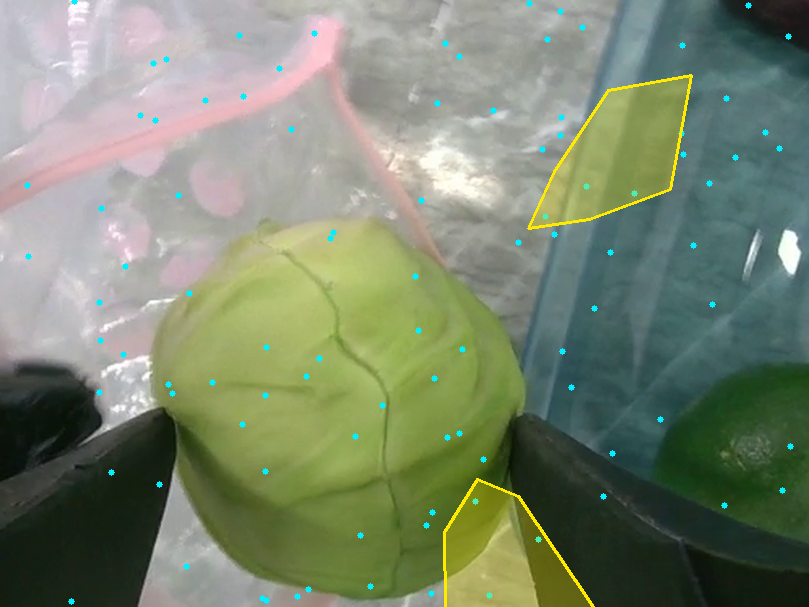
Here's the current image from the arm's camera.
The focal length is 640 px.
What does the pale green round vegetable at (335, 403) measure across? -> The width across the pale green round vegetable at (335, 403) works out to 8 cm.
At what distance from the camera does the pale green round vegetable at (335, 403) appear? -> Relative to the camera, the pale green round vegetable at (335, 403) sits at a depth of 13 cm.
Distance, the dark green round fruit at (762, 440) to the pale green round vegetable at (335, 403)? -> Measured point to point, the dark green round fruit at (762, 440) and the pale green round vegetable at (335, 403) are 17 cm apart.
